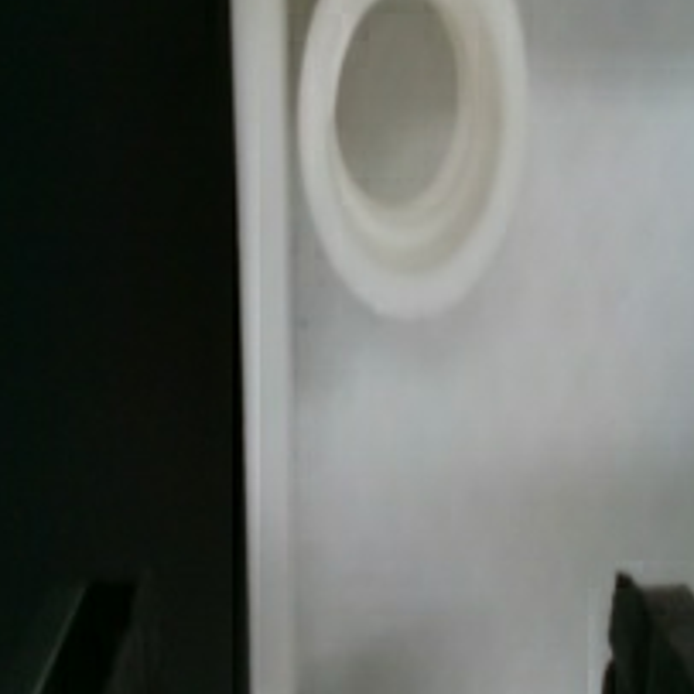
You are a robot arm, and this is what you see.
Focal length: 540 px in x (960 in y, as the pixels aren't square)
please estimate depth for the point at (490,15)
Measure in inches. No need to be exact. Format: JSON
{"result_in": 3}

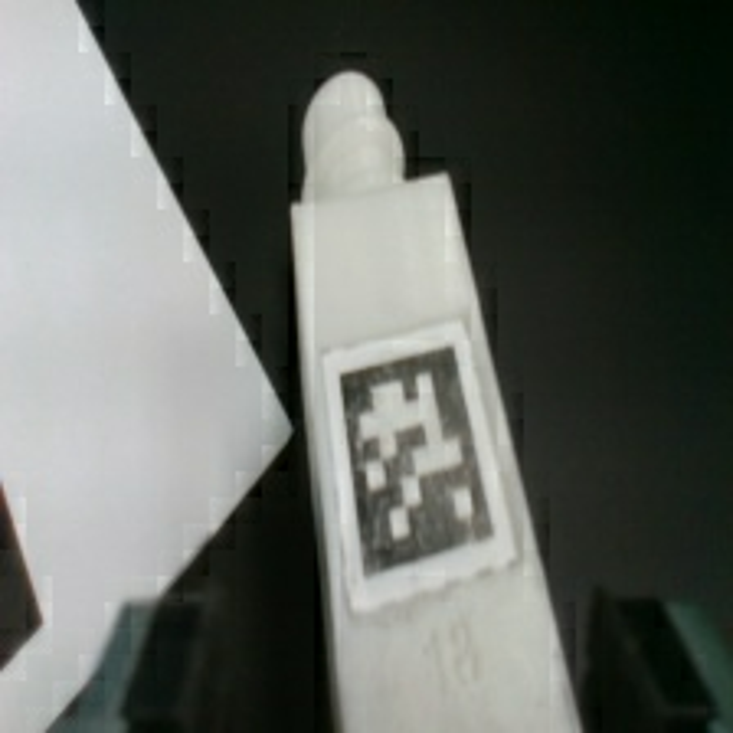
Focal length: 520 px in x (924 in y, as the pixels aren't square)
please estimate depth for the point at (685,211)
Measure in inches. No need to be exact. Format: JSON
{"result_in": 6}

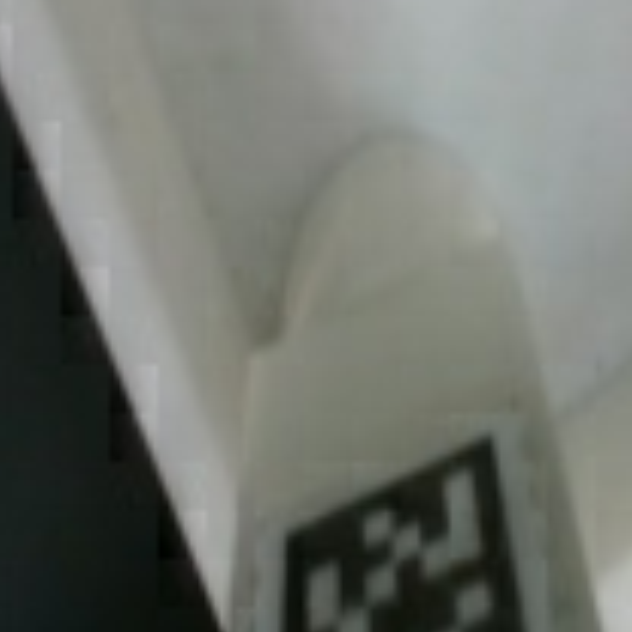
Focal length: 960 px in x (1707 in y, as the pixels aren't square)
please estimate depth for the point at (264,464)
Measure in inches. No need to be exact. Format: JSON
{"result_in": 4}

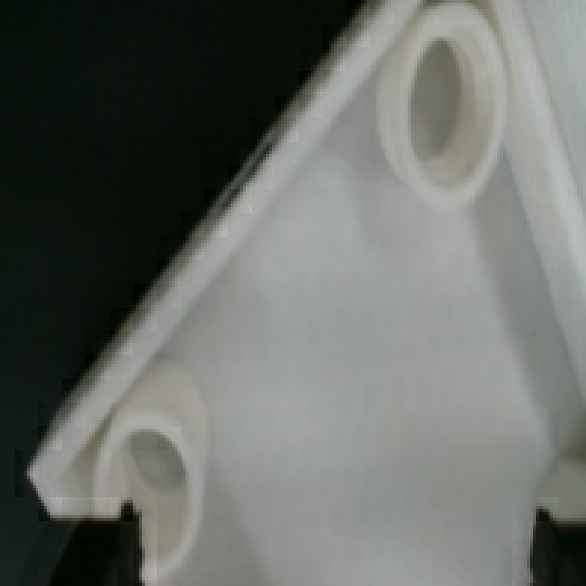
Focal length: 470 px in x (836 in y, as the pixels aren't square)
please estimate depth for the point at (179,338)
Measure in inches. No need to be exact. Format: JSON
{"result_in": 7}

